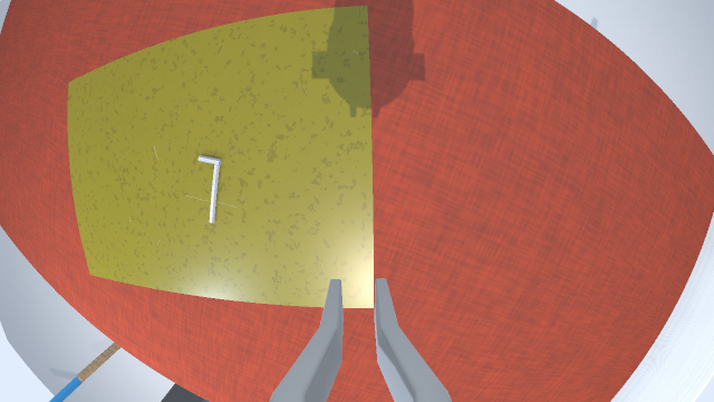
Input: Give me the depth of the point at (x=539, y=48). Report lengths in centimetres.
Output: 23.8 centimetres.
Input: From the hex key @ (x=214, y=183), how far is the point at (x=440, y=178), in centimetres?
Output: 22.6 centimetres.
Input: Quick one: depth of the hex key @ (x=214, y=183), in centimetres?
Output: 28.3 centimetres.
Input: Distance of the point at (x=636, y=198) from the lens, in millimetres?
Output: 258 millimetres.
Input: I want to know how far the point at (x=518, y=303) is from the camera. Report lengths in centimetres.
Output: 29.4 centimetres.
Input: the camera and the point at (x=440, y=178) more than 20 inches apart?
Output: No.
